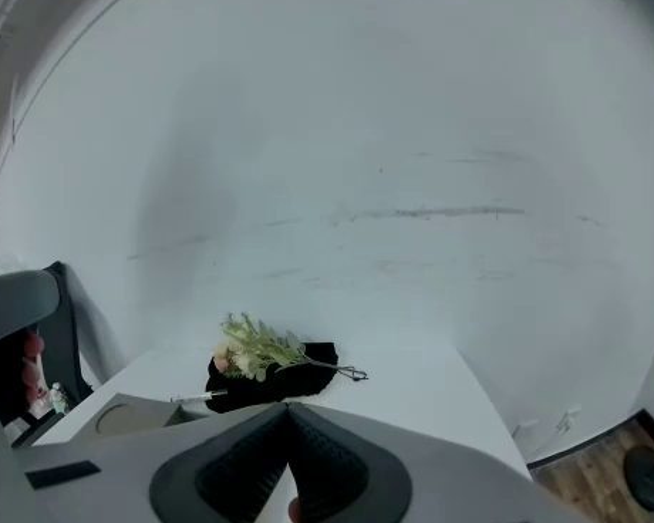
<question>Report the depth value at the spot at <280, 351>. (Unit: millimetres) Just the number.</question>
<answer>422</answer>
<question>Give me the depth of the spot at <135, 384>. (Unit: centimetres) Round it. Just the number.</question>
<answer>36</answer>
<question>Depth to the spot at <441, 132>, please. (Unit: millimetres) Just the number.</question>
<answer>390</answer>
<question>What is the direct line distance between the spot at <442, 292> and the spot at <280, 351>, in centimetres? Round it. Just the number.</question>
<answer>37</answer>
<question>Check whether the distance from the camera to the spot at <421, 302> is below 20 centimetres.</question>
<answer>no</answer>
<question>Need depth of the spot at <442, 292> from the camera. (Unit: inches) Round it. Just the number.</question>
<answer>17</answer>
